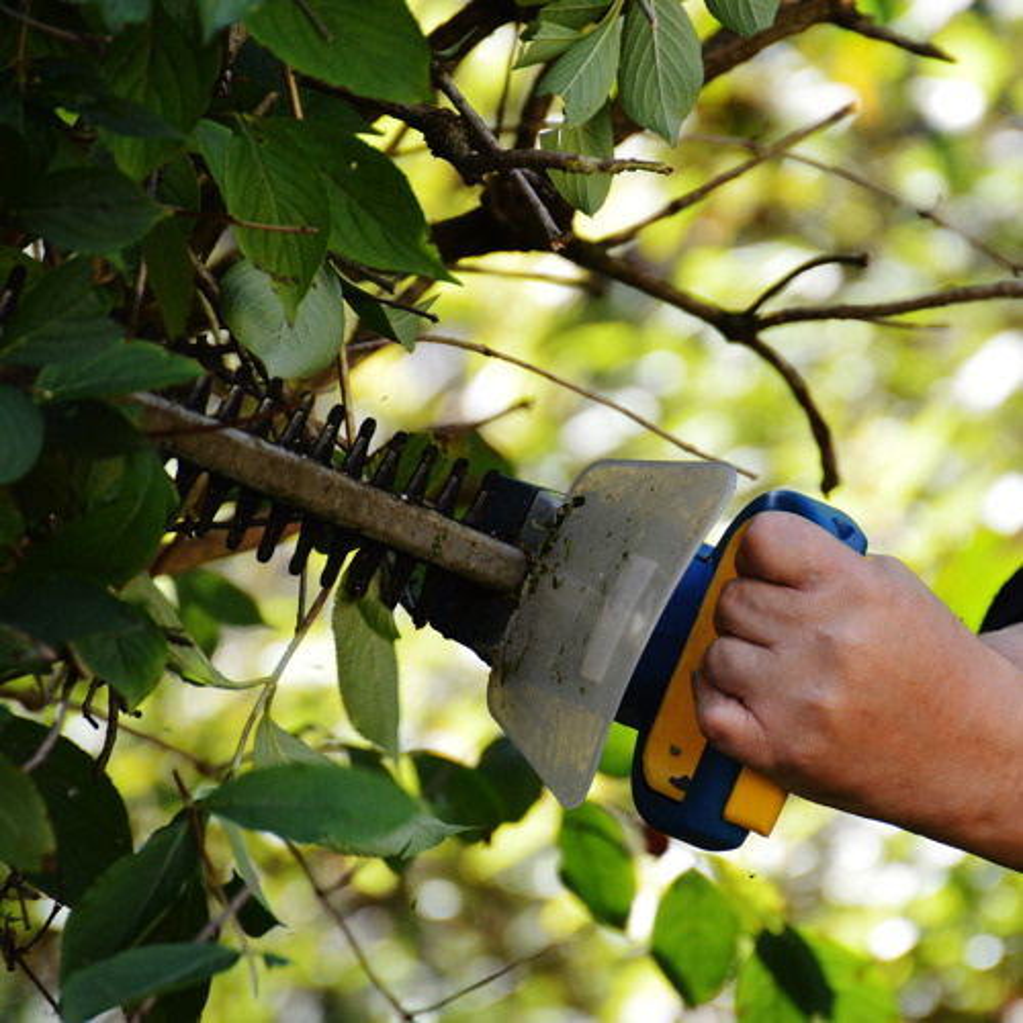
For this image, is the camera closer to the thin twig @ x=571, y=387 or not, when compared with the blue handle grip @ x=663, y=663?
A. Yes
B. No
B. No
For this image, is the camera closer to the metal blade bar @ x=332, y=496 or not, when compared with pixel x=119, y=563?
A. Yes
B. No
B. No
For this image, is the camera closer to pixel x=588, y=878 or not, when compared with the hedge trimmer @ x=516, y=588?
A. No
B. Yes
A. No
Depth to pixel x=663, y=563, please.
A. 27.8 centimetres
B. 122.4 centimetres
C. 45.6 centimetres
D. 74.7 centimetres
D. 74.7 centimetres
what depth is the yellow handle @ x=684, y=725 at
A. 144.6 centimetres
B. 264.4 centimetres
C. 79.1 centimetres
C. 79.1 centimetres
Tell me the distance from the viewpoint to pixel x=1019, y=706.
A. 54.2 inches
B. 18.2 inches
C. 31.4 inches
C. 31.4 inches
